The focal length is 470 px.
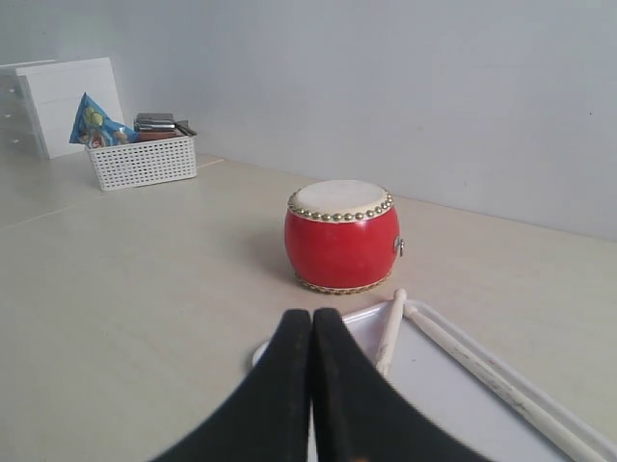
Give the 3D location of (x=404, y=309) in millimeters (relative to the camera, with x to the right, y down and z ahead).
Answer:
(102, 102, 500)

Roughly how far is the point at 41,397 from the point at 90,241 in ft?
1.181

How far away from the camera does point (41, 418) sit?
40.9cm

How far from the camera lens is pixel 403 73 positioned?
2.465 feet

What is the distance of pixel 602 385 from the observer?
0.400 metres

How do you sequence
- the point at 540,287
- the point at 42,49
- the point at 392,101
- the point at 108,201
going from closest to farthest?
1. the point at 540,287
2. the point at 392,101
3. the point at 108,201
4. the point at 42,49

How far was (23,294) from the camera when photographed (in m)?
0.611

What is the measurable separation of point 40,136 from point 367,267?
115.8cm

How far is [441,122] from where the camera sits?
0.735m

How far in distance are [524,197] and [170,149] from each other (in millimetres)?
693

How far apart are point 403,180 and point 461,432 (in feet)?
1.683

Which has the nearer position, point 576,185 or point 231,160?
point 576,185

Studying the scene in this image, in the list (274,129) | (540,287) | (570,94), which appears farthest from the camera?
(274,129)

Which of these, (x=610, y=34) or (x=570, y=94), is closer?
(x=610, y=34)

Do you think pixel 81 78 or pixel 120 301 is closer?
pixel 120 301

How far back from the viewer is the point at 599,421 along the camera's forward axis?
1.204 feet

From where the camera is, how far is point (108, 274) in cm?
64.7

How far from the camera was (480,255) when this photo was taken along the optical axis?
620 millimetres

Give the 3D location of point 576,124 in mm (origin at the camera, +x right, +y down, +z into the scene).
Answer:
(341, -112, 609)

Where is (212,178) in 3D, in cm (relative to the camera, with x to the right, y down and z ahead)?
(-20.4, -7.3, 102.4)

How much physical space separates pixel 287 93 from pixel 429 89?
1.027 feet

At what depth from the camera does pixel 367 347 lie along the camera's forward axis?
1.501 feet

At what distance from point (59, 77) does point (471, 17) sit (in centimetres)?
112.0
